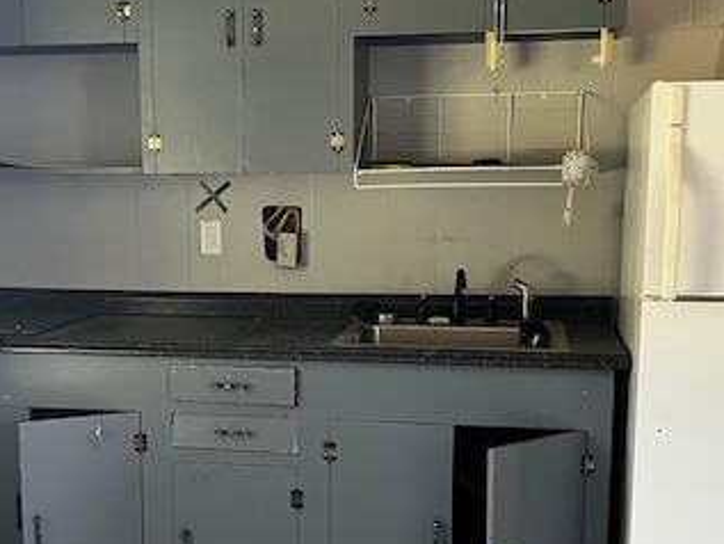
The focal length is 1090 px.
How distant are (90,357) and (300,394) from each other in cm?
62

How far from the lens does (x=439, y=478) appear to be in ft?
9.67

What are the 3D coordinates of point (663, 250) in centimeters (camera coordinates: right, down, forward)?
(70, -5, 259)

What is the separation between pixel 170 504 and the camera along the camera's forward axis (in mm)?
3061

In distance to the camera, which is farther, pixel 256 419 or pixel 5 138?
pixel 5 138

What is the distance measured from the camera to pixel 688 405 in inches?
104

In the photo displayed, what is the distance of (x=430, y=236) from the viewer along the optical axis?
11.5 ft

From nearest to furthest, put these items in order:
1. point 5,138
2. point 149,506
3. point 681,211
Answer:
point 681,211 → point 149,506 → point 5,138

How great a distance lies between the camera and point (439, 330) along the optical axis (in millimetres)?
3283

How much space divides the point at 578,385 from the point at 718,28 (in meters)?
1.22

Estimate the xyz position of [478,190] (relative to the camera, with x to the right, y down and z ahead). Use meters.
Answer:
(0.36, -0.25, 3.47)

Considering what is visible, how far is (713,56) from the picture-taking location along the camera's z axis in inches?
133

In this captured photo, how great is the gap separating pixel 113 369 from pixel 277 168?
76cm

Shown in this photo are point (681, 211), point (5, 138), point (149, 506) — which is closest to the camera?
point (681, 211)

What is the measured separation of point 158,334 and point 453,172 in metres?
0.99

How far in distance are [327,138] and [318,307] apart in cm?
61

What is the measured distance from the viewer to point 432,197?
3.49m

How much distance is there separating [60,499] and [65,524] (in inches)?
2.9

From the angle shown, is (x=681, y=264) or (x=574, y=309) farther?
(x=574, y=309)

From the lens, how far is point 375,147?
11.4ft

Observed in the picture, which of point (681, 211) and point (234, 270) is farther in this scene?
point (234, 270)

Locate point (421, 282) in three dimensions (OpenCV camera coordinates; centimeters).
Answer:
(19, 4, 351)

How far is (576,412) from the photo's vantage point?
288cm
